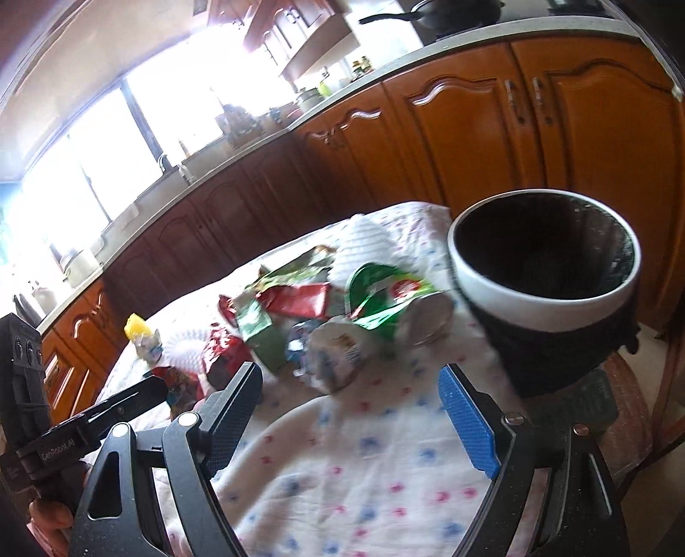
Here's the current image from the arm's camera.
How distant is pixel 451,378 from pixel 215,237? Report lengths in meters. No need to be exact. Around 1.56 m.
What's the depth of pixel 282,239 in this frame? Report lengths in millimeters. Around 1590 mm.
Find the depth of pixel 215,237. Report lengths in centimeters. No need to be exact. Around 138 cm.
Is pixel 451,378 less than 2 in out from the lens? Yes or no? No.
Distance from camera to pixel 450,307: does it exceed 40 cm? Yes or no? No.
